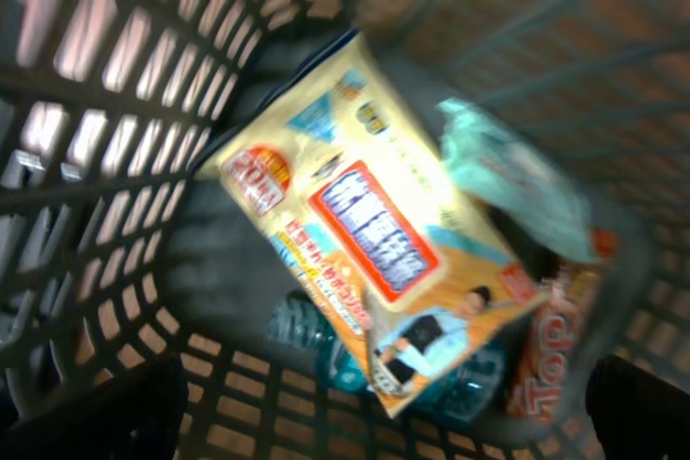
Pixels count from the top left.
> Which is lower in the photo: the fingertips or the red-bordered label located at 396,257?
the fingertips
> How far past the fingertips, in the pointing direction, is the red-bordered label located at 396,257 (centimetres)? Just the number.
15.2
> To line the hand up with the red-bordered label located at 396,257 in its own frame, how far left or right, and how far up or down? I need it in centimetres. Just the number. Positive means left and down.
-0.8, 5.6
